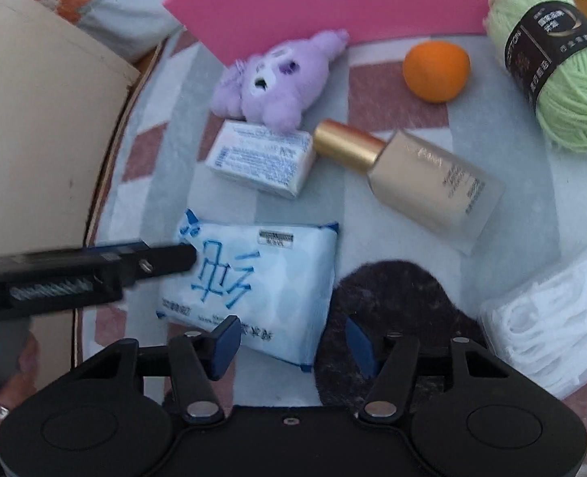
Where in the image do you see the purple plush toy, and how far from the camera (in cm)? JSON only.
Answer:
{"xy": [278, 83], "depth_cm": 18.4}

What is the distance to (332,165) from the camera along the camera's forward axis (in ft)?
0.63

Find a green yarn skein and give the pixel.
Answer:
[554,62]

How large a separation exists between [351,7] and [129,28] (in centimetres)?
40.4

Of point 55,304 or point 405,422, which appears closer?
point 405,422

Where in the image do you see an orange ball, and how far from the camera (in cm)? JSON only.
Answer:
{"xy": [436, 71], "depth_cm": 14.3}

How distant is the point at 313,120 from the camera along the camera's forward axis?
20.9 centimetres

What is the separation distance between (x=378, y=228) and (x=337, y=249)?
0.03 meters

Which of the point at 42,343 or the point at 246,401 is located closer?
the point at 246,401

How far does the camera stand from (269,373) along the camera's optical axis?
175 mm

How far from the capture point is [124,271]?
0.414 feet

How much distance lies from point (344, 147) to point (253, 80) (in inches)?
3.62

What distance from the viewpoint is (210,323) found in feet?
0.57

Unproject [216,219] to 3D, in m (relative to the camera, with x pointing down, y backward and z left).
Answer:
(-0.015, -0.224, 0.058)

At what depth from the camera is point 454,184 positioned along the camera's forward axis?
12.4 cm

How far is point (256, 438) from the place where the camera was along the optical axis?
0.05 meters

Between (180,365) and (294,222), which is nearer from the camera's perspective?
(180,365)

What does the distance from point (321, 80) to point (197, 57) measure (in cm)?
22.2

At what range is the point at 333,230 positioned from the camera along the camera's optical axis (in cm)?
17.4

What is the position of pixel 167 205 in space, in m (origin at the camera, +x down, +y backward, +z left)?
(-0.031, -0.257, 0.114)

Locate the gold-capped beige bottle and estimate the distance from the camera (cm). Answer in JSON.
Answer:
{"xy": [416, 176], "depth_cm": 13.4}

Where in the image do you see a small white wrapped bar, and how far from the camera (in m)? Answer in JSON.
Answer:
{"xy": [260, 162], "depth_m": 0.191}
